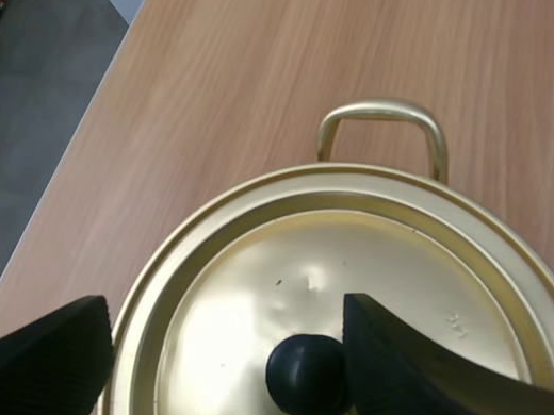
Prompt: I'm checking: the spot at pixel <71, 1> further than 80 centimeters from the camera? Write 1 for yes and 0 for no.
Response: 1

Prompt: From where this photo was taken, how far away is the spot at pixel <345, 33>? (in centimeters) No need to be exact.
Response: It's about 29 centimeters away.

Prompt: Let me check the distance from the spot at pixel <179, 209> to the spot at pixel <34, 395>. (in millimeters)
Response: About 197 millimeters, straight-line.

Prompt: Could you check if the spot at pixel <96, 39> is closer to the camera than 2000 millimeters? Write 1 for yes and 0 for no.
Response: 1

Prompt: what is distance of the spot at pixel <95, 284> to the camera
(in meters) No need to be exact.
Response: About 0.27 meters from the camera.

